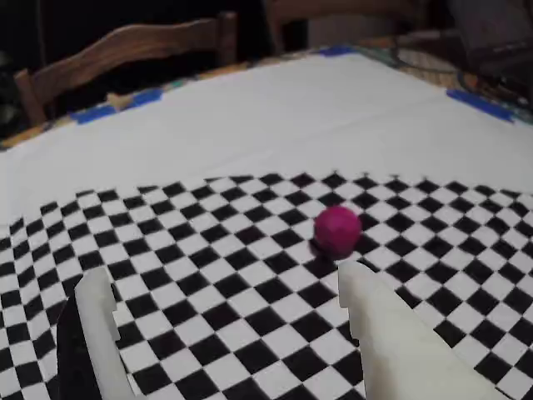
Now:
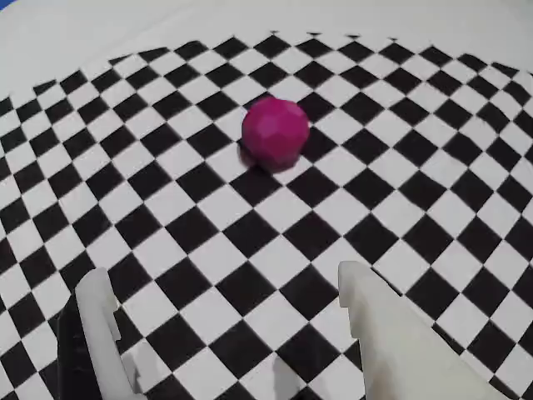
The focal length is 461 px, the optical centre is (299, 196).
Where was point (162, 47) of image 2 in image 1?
[249, 175]
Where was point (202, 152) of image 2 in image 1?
[282, 245]
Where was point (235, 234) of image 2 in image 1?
[305, 294]
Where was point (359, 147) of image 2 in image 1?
[396, 246]
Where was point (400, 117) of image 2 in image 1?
[427, 228]
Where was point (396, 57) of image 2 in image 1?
[427, 189]
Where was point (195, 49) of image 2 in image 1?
[275, 179]
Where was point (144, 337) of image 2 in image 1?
[231, 352]
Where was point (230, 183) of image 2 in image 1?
[302, 264]
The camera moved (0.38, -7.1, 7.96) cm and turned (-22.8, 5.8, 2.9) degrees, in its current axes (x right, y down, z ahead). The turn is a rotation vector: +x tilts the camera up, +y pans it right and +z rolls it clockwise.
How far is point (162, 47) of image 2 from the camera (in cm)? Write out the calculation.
Same point in image 1: (249, 175)
Lens distortion: too large to triangulate
Estimated depth ~ 29.6 cm
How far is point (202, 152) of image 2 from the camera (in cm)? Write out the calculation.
Same point in image 1: (282, 245)
Lens distortion: small
Without the rotation = (282, 245) rotated by (22.8, -5.8, -2.9) degrees = (231, 59)
Parallax in y = 59 - 152 = -93 px
Pixels from centre = 59 - 196 = -137 px
Depth = (focal length * move down - pixels from centre * move ahead) / parallax = (461 * (-7.1) - (-137) * 7.96) / (-93) = (-3273.1 - (-1090.52)) / (-93) = -2182.58 / (-93) = 23.5 cm
